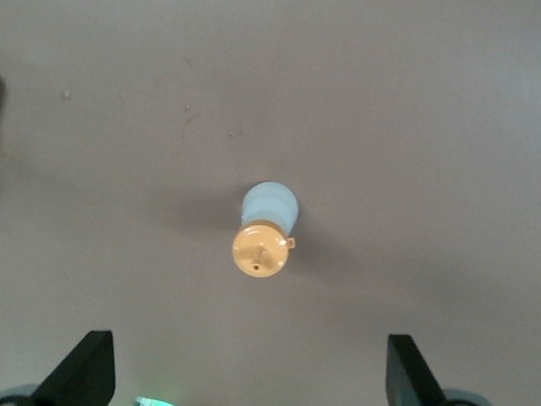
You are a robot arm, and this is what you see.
From this vantage point, how far off is the spot at pixel (253, 175)?
(a) 0.110 metres (b) 0.593 metres (c) 0.192 metres (d) 0.338 metres
Answer: b
Estimate, in the real 3D scene, the distance from the spot at pixel (92, 77) to the spot at pixel (119, 330).
(a) 0.344 metres (b) 0.593 metres
Answer: a
Depth to the spot at pixel (92, 77), please.
(a) 0.573 metres (b) 0.326 metres
Answer: a
camera to the spot at pixel (522, 201) distance pls
(a) 0.355 metres (b) 0.218 metres (c) 0.579 metres (d) 0.942 metres
Answer: c
Camera-to-spot at pixel (24, 83) range?
(a) 0.581 metres (b) 1.212 metres
Answer: a
camera to the spot at pixel (452, 256) distance pls
(a) 0.859 metres (b) 0.424 metres (c) 0.604 metres
Answer: c
camera to the spot at pixel (162, 59) distance pls
(a) 0.562 metres (b) 1.148 metres
Answer: a
